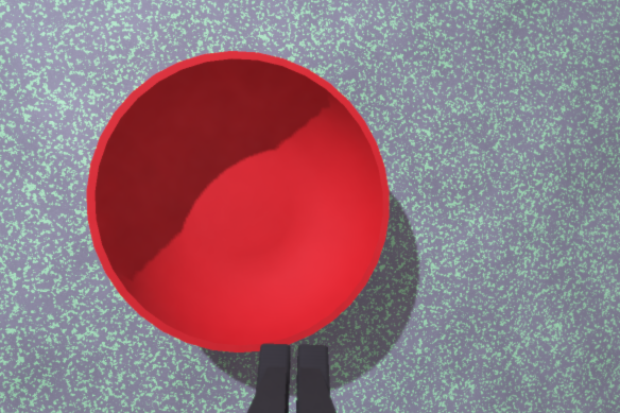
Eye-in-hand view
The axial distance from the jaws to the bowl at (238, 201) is 8 cm.
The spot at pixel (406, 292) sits 10 cm from the gripper's fingertips.
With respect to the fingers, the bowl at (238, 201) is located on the left.
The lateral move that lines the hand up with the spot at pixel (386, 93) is 5 cm right.
